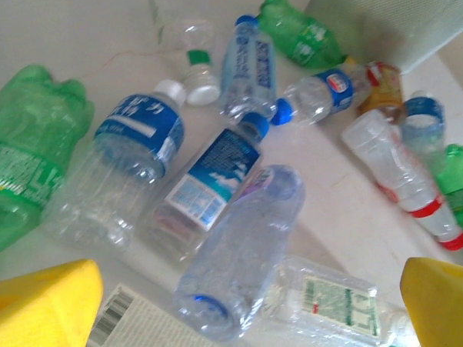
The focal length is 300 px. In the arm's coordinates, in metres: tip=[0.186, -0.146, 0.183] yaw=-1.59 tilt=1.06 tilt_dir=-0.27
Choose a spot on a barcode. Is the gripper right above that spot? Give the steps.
Barcode: at (113, 320)
Where the gripper would land: (176, 310)
Gap right in the image: about -0.033 m
Gap up in the image: about -0.006 m
Image right, in the arm's axes = (cos(yaw), sin(yaw)) = (cos(-1.59), sin(-1.59)) = (-0.019, -1.000)
Image up, in the arm's axes = (-sin(yaw), cos(yaw)) = (1.000, -0.019)
Move = gap right * image right + gap up * image up = -0.033 * (-0.019, -1.000) + (-0.006) * (1.000, -0.019) = (-0.005, 0.033) m
Target = tip + move = (0.186, -0.146) + (-0.005, 0.033) = (0.181, -0.113) m
Length of the move = sqrt((-0.005)^2 + 0.033^2) = 0.033 m
Lined up (within 0.02 m)? 0.033 >= 0.02, so no
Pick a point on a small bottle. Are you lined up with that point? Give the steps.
Small bottle: at (326, 95)
Where the gripper would land: (176, 310)
Gap right in the image: about 0.152 m
Gap up in the image: about 0.239 m
Image right, in the arm's axes = (cos(yaw), sin(yaw)) = (cos(-1.59), sin(-1.59)) = (-0.019, -1.000)
Image up, in the arm's axes = (-sin(yaw), cos(yaw)) = (1.000, -0.019)
Move = gap right * image right + gap up * image up = 0.152 * (-0.019, -1.000) + 0.239 * (1.000, -0.019) = (0.236, -0.157) m
Target = tip + move = (0.186, -0.146) + (0.236, -0.157) = (0.422, -0.303) m
Length of the move = sqrt(0.236^2 + (-0.157)^2) = 0.283 m
Lined up (within 0.02 m)? 0.283 >= 0.02, so no
